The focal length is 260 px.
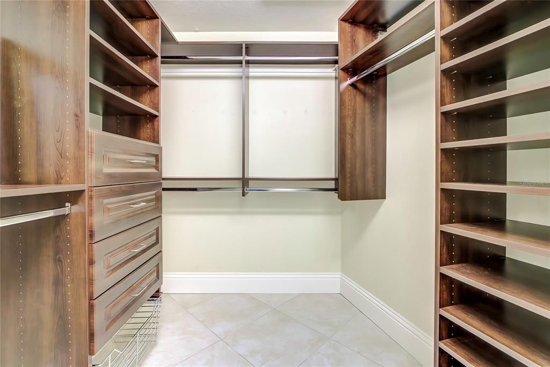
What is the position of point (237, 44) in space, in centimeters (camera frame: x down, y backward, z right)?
(-110, -209, -30)

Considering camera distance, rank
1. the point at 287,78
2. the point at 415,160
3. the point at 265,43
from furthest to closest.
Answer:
the point at 287,78 → the point at 265,43 → the point at 415,160

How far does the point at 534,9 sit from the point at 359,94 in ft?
3.39

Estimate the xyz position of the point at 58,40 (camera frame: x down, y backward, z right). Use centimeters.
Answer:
(-56, -104, -85)

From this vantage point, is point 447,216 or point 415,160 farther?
point 415,160

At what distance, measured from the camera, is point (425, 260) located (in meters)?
1.56

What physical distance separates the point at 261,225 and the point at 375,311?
1167mm

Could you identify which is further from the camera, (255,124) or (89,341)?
(255,124)

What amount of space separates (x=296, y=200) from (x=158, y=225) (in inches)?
49.8

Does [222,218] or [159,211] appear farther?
[222,218]

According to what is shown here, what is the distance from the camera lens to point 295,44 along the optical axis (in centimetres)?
208

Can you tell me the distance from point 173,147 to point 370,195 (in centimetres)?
178

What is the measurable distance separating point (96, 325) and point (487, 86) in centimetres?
193

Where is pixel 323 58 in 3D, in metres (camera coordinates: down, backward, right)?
(-1.01, -2.14, 0.39)

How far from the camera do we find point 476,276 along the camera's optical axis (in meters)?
0.97

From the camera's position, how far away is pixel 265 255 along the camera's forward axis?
2504mm

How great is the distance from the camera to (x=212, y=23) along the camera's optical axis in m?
2.27

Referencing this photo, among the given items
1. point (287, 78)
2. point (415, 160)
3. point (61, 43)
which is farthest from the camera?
point (287, 78)

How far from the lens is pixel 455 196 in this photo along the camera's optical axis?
109 cm

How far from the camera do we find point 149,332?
5.77ft

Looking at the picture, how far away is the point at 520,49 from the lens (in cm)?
89

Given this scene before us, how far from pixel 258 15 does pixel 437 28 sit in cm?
151

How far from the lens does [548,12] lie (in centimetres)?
91
